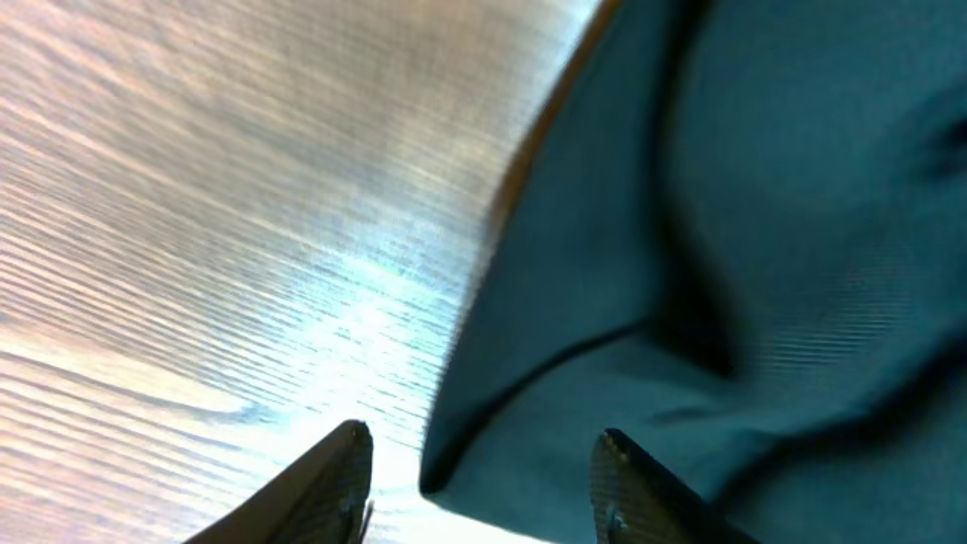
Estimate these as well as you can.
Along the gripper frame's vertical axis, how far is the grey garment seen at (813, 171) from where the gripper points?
0.041 metres up
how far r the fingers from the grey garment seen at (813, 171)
0.108 metres
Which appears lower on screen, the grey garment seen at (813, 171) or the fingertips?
the fingertips
